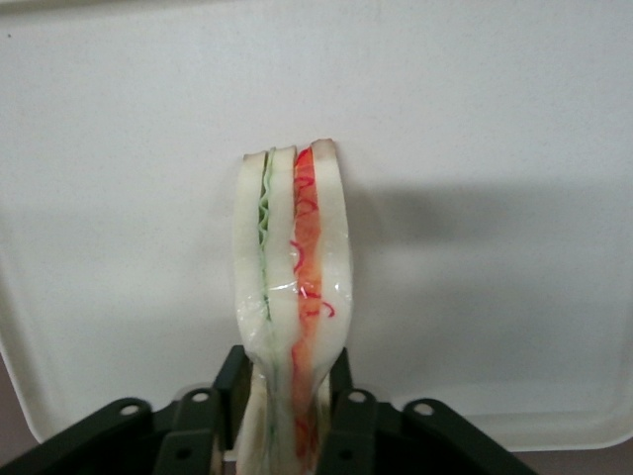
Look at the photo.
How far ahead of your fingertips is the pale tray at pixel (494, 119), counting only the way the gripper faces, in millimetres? 40
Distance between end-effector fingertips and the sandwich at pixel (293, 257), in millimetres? 50
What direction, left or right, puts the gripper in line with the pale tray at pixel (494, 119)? right
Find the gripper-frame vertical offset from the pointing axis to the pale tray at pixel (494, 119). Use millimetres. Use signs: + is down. -107
